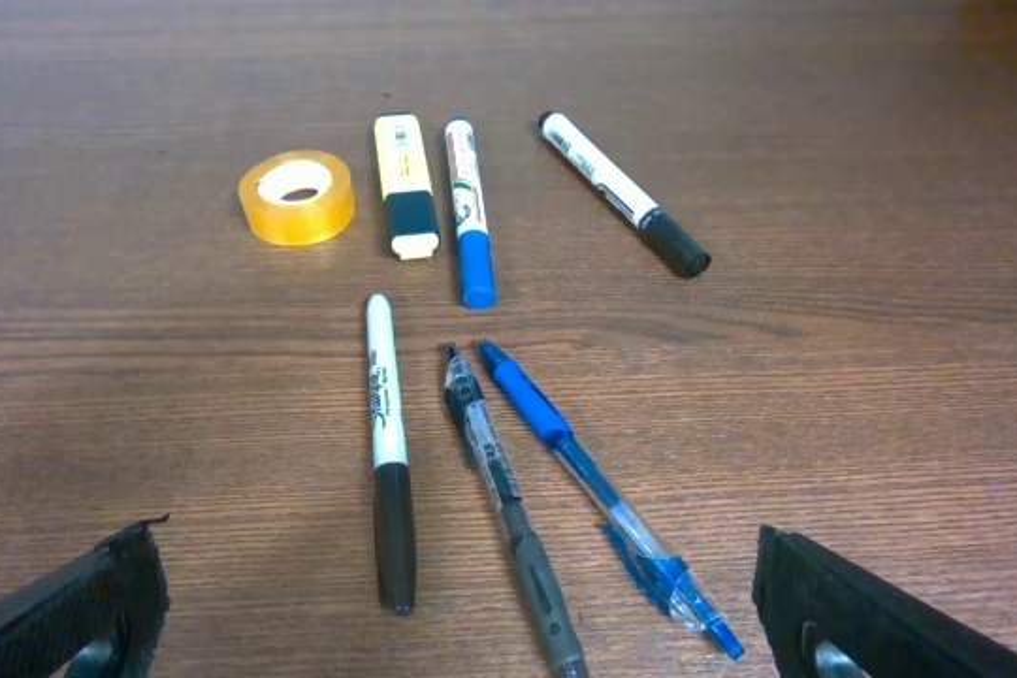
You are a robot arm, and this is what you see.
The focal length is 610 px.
Seen through the back of a slide of this image, which side holds the roll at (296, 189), right or left?
right

Suppose the roll gets nudged to the right in the picture; would it end up more centred?
yes

